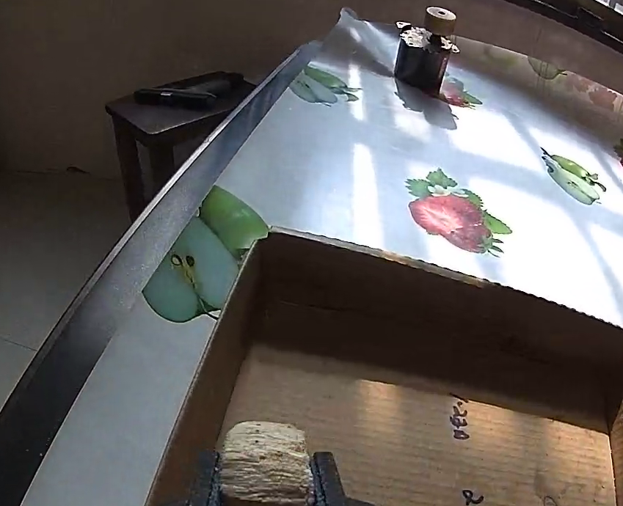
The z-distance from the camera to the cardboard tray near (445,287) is 19.7 centimeters.
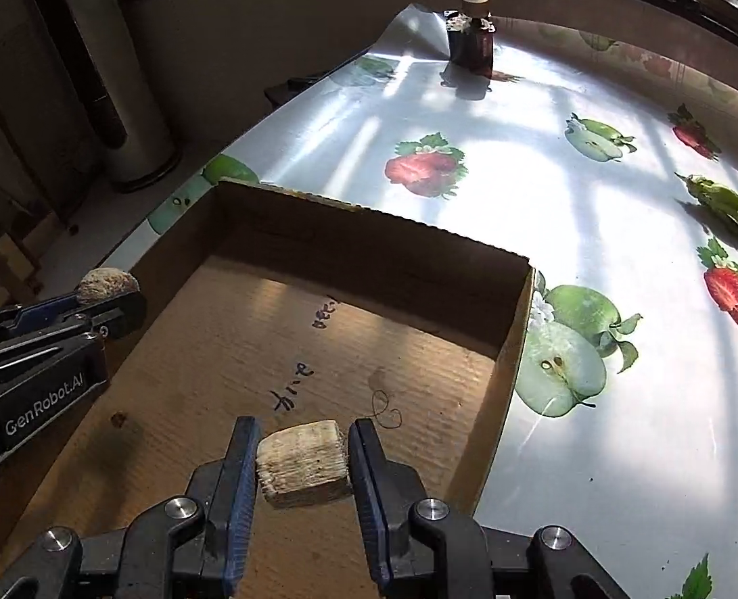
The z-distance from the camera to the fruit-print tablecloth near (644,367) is 19.9 centimeters.
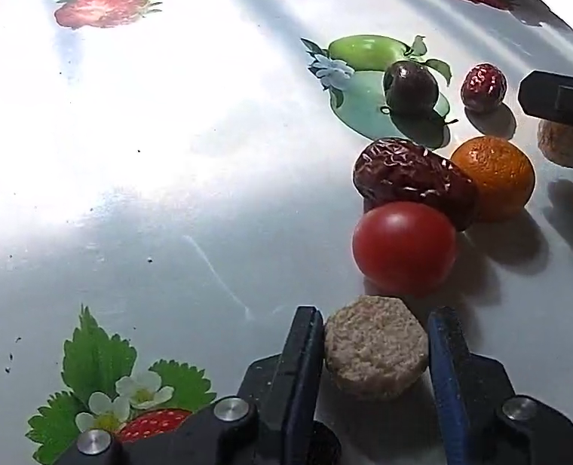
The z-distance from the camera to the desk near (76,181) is 16.2 centimeters.
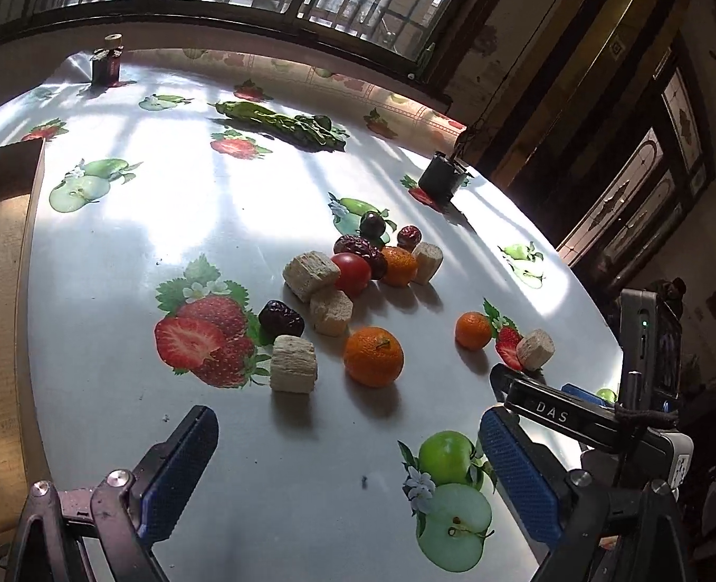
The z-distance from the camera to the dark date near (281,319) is 17.8 centimeters.
